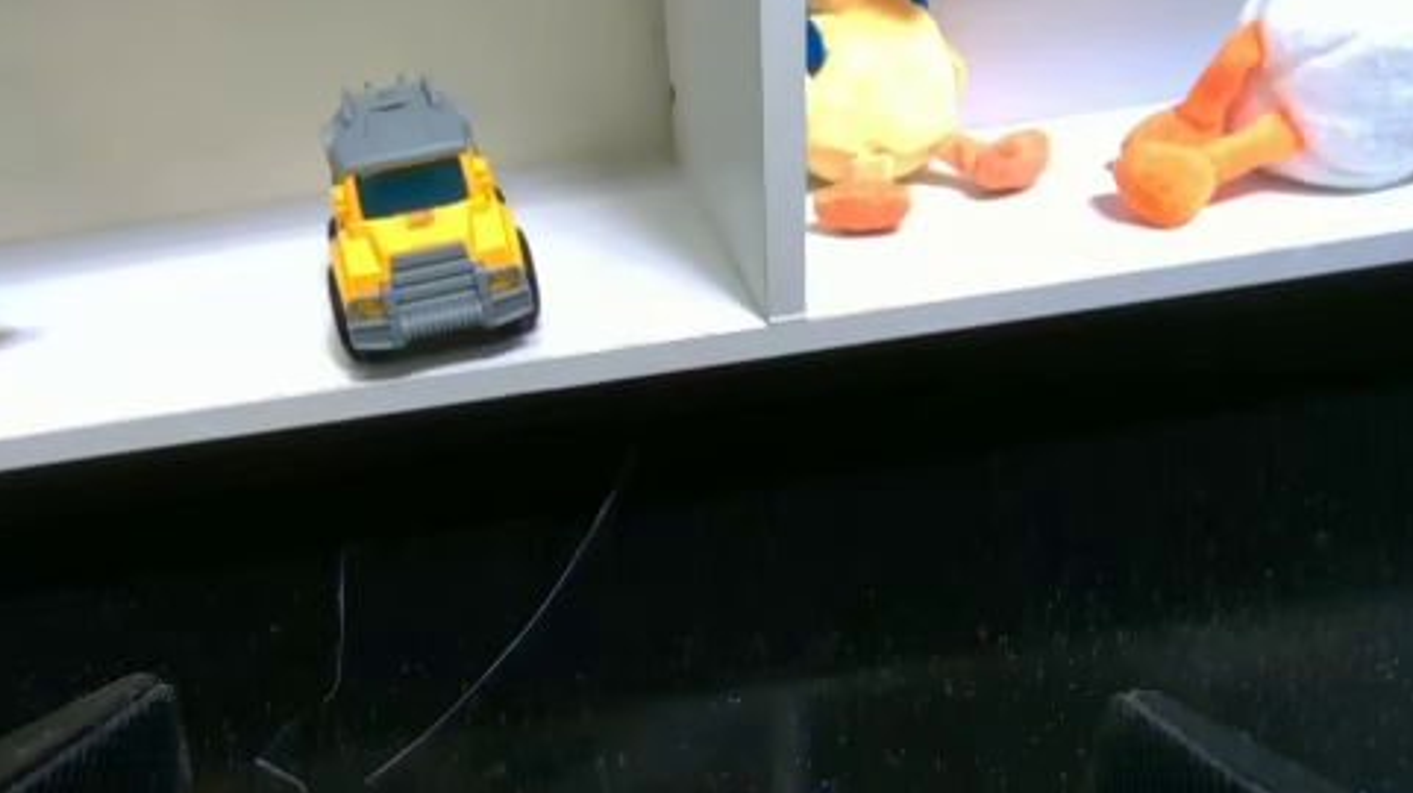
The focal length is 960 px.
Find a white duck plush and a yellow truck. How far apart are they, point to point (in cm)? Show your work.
White duck plush: pixel (1373, 74), depth ≈ 29.1 cm
Yellow truck: pixel (433, 259), depth ≈ 28.5 cm
Gap in the image plane ≈ 29.4 cm
Depth gap = 29.1 - 28.5 = 0.6 cm
Distance = sqrt(gap in the image plane^2 + depth gap^2) = sqrt(29.4^2 + 0.6^2) = 29.4 cm
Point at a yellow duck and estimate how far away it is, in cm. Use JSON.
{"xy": [882, 60], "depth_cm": 33.8}
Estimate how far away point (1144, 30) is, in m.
0.409
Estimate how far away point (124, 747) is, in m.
0.089
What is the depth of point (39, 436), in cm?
29.4
